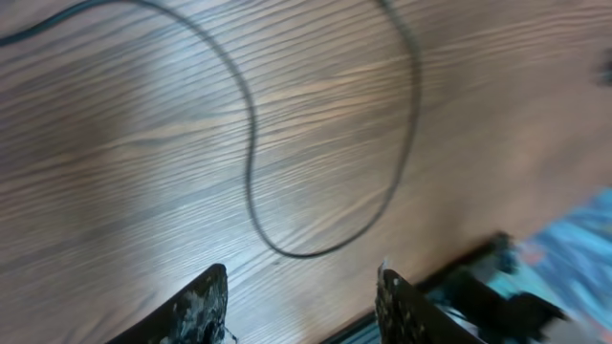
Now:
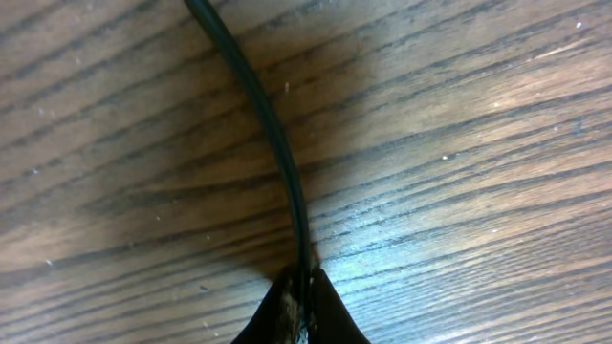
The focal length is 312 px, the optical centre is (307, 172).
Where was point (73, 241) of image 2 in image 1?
[185, 126]
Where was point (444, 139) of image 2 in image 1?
[286, 101]
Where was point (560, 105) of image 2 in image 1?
[313, 94]
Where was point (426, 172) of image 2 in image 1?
[283, 110]
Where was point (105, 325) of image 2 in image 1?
[188, 158]
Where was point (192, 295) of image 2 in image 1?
[217, 147]
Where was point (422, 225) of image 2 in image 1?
[283, 126]
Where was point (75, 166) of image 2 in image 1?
[191, 103]
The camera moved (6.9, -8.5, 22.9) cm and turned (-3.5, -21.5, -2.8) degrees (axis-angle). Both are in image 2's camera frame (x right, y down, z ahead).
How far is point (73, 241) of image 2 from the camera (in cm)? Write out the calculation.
In image 1: (185, 126)
Lens distortion: small
With the camera's turn undone = (185, 126) rotated by (3.5, 21.5, 2.8) degrees = (310, 107)
Disparity in x = 310 - 73 = 237 px
Pixels from centre = 310 - 307 = 3 px
Depth = (focal length * move right - pixels from centre * move ahead) / disparity = (312 * 6.9 - 3 * 22.9) / 237 = (2152.8 - 68.7) / 237 = 2084.1 / 237 = 8.8 cm
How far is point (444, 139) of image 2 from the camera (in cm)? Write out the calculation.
In image 1: (286, 101)
Lens distortion: small
With the camera's turn undone = (286, 101) rotated by (3.5, 21.5, 2.8) degrees = (411, 78)
Disparity in y = 78 - 139 = -61 px
Pixels from centre = 78 - 172 = -94 px
Depth = (focal length * move down - pixels from centre * move ahead) / disparity = (312 * (-8.5) - (-94) * 22.9) / (-61) = (-2652 - (-2152.6)) / (-61) = -499.4 / (-61) = 8.2 cm
